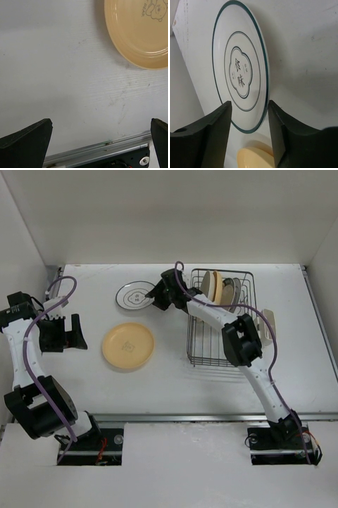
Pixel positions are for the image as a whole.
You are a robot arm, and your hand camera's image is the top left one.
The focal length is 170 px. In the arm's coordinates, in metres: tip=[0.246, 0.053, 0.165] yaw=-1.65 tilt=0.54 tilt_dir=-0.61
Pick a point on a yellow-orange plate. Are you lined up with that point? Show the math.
Yellow-orange plate: at (159, 29)
Going straight down, the gripper lands at: (76, 77)
Error right in the picture: about 0.147 m
Error up in the picture: about 0.075 m
Picture right, in the arm's axes = (cos(yaw), sin(yaw)) = (cos(-1.65), sin(-1.65)) = (-0.079, -0.997)
Picture up, in the arm's axes = (-sin(yaw), cos(yaw)) = (0.997, -0.079)
Move = error right * picture right + error up * picture up = 0.147 * (-0.079, -0.997) + 0.075 * (0.997, -0.079) = (0.063, -0.152) m
New position = tip + move = (0.246, 0.053) + (0.063, -0.152) = (0.309, -0.099) m
Distance to move = sqrt(0.063^2 + (-0.152)^2) = 0.165 m
Lined up (within 0.02 m)? 0.165 >= 0.02, so no
